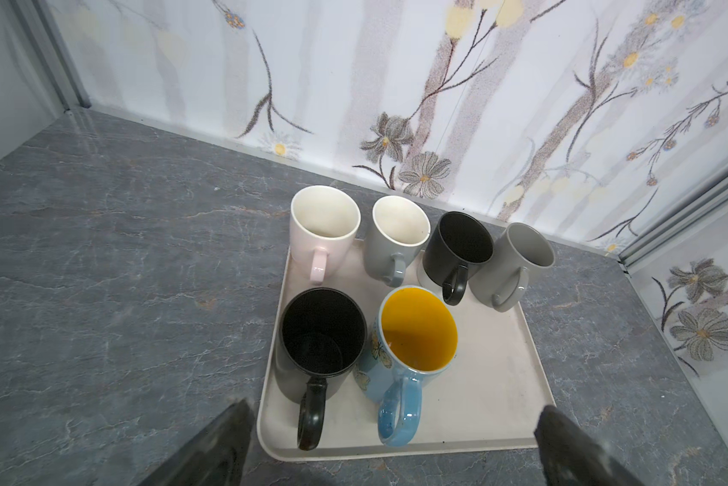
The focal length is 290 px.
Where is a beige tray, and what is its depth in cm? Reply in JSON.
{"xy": [484, 402], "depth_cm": 36.8}
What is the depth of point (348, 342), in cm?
30.7
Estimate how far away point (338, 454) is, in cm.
28.6
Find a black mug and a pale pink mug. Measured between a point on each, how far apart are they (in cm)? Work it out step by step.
Black mug: pixel (322, 334), depth: about 33.7 cm
Pale pink mug: pixel (325, 215), depth: about 37.1 cm
Gap in the image plane: about 13.6 cm
Depth gap = 37.1 - 33.7 = 3.4 cm
Total distance = sqrt(gap in the image plane^2 + depth gap^2) = sqrt(13.6^2 + 3.4^2) = 14.0 cm
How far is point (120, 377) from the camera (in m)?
0.267
